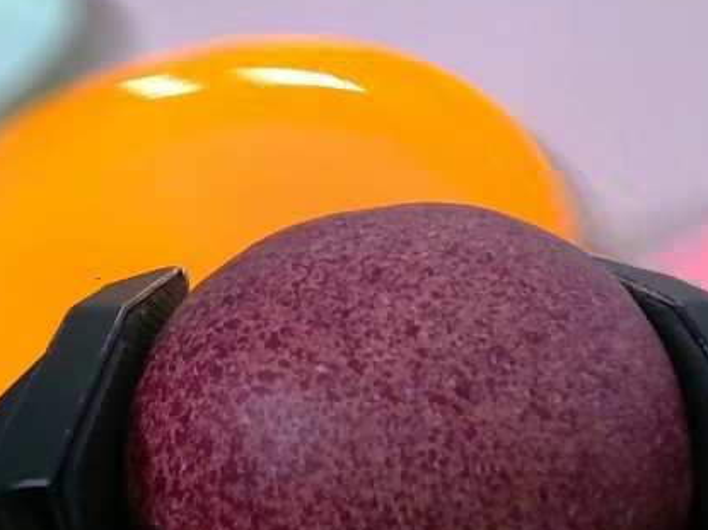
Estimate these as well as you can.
What's farther from the viewpoint: point (x=640, y=283) or point (x=575, y=425)? Answer in JSON.
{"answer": "point (x=640, y=283)"}
Would point (x=86, y=304) be farther from the viewpoint than point (x=36, y=191)? Answer in JSON.
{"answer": false}
What's the z-distance of the dark red fruit near (x=406, y=433) from the camera? (Unit: cm) Answer in JSON.
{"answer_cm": 6.1}
At what distance from the camera does point (x=623, y=241) appear? (Unit: cm) Answer in JSON.
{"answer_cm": 19.0}
Camera-to-point (x=401, y=278) range? (Unit: cm) Answer in JSON.
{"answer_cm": 7.0}
If you measured straight from the dark red fruit near (x=406, y=433) to point (x=86, y=304) with a ruler, what would you get? (Unit: cm) Answer in JSON.
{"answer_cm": 4.3}
Tell me the distance between the camera and point (x=197, y=79). (Unit: cm) Answer in JSON.
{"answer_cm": 25.3}
